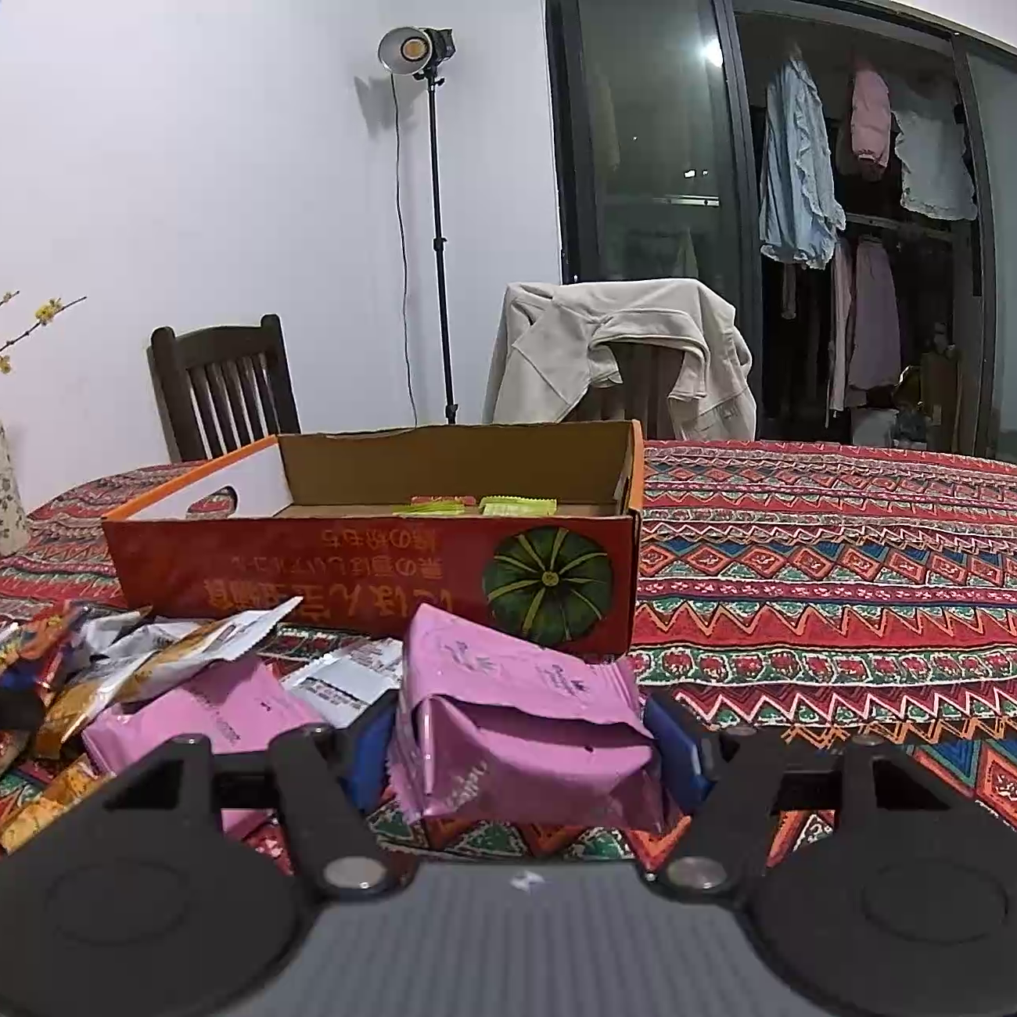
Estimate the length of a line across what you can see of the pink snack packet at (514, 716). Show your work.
Physical size: about 5.1 cm
Edges: (397, 712), (640, 722)
Size in pixels = sqrt((640 - 397)^2 + (722 - 712)^2) = 243 px
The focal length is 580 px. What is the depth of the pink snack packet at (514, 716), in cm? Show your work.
Depth = focal length * physical size / size in pixels = 580 * 5.1 / 243 = 12.2 cm
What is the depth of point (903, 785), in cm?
7.1
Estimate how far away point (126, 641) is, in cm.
26.3
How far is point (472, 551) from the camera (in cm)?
25.7
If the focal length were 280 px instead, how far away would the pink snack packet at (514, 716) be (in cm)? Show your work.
Depth = focal length * physical size / size in pixels = 280 * 5.1 / 243 = 5.9 cm
